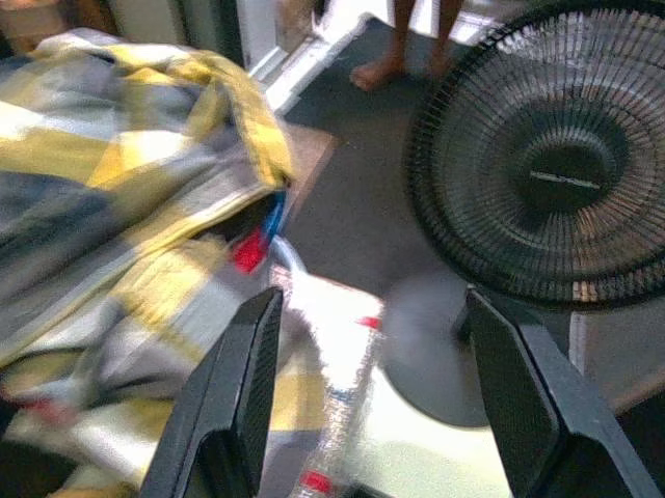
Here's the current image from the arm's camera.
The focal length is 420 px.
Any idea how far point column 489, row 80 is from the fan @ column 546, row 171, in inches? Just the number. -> 4.2
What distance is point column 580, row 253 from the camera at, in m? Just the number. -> 0.445
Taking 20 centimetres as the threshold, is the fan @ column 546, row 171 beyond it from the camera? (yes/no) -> yes
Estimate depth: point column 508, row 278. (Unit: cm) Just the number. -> 46.6
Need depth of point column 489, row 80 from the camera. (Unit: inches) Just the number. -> 16.0
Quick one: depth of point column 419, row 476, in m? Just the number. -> 0.670
